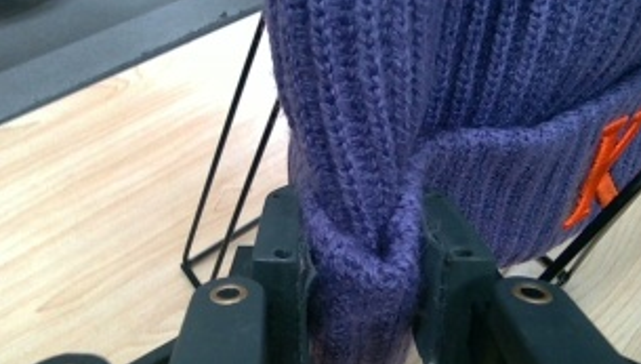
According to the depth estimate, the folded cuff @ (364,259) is 3.0 inches from the camera.
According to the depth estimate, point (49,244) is 11.9 inches from the camera.
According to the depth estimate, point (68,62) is 53.1 inches from the camera.
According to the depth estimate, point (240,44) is 17.3 inches from the camera.
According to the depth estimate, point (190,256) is 11.7 inches from the camera.
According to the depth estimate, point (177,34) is 56.7 inches from the camera.
